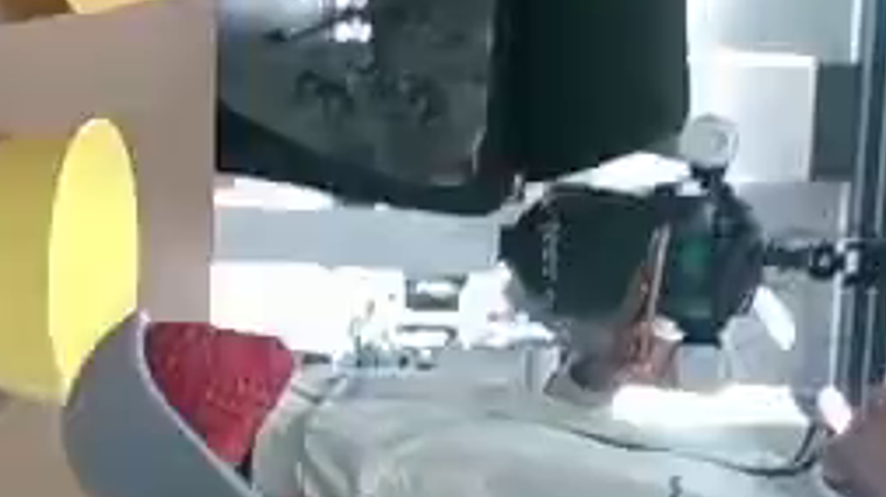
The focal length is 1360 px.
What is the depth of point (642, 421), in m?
1.647
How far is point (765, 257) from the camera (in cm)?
248.0
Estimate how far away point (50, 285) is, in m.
0.490
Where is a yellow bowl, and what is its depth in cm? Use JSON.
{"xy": [43, 225], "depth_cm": 49.3}
